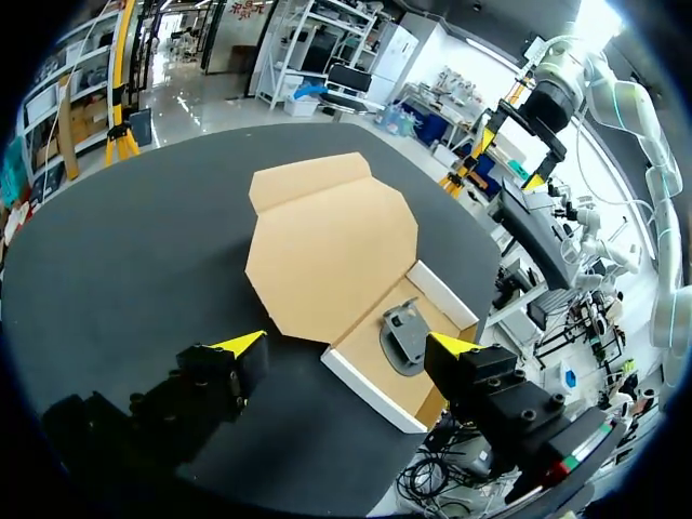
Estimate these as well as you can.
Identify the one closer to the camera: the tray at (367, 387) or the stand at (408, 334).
tray

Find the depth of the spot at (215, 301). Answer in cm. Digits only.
22.1

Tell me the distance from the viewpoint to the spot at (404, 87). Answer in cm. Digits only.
360.5

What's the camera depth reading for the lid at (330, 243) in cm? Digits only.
23.3

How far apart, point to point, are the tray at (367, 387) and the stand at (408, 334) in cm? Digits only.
9.4

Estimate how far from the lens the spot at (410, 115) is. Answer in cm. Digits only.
334.8

